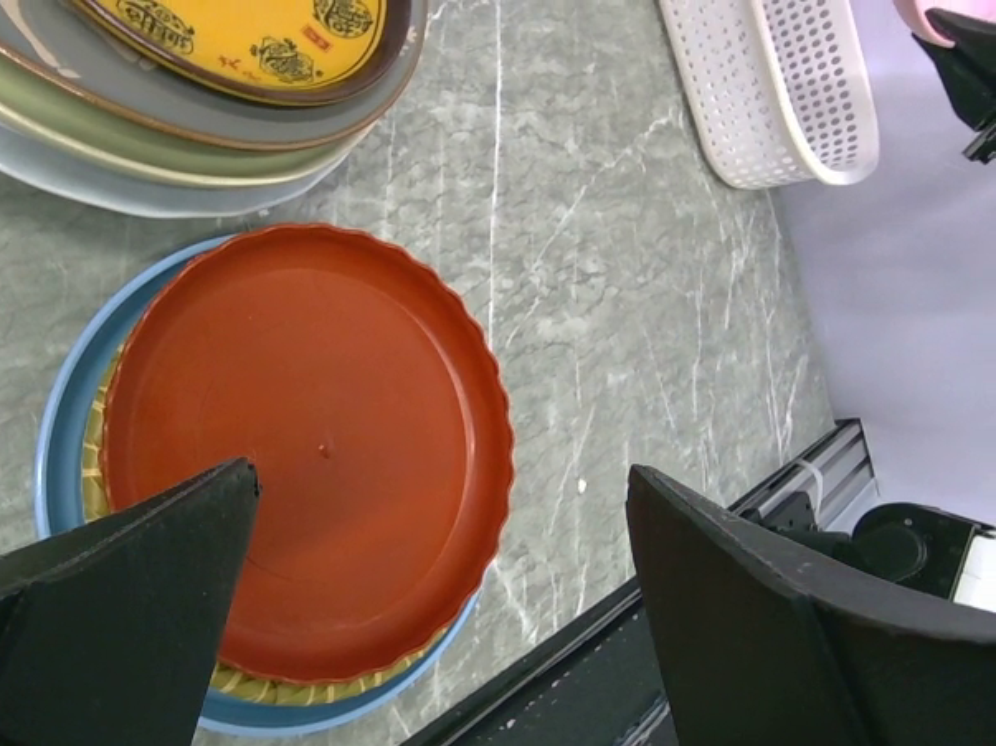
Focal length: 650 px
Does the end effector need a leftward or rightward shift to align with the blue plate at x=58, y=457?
Left

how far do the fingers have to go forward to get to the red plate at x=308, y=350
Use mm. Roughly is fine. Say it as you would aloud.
Ninety-nine millimetres

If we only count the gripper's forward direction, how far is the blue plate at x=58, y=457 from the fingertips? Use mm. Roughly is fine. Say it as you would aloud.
Thirty-three millimetres

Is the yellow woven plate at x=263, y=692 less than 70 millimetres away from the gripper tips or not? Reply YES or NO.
NO

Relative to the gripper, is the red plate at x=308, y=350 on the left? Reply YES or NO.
YES

